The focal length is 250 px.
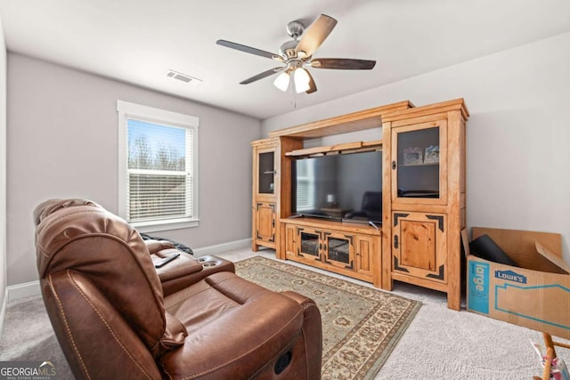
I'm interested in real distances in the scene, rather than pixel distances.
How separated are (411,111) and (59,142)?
3.81 m

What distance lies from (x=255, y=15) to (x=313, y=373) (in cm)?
242

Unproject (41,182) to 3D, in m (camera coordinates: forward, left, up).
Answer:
(2.66, 2.60, 0.08)

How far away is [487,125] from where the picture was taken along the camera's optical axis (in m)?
2.62

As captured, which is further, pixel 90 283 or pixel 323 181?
pixel 323 181

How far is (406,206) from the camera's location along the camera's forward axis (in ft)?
8.49

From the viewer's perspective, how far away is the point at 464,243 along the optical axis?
7.78ft

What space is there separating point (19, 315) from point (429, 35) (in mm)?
4408

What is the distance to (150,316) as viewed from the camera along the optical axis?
74cm

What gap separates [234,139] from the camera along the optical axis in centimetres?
451

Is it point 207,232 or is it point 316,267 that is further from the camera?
point 207,232

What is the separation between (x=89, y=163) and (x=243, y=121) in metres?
2.50

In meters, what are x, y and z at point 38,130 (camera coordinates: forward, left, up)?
(2.65, 2.62, 0.63)

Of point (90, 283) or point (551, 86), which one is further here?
point (551, 86)

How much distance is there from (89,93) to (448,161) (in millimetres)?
3999

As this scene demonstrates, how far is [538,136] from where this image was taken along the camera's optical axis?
7.79 feet

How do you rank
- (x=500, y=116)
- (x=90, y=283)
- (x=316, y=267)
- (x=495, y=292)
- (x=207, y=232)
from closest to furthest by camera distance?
(x=90, y=283) < (x=495, y=292) < (x=500, y=116) < (x=316, y=267) < (x=207, y=232)

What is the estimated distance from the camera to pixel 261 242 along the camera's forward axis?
166 inches

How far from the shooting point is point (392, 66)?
2816 mm

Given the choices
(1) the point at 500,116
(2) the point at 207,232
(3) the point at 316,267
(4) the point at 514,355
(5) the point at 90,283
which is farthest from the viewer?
(2) the point at 207,232

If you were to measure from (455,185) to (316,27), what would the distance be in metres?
1.81

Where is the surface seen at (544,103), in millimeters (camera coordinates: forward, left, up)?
(2346, -2444, 813)

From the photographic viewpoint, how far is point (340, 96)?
3742mm
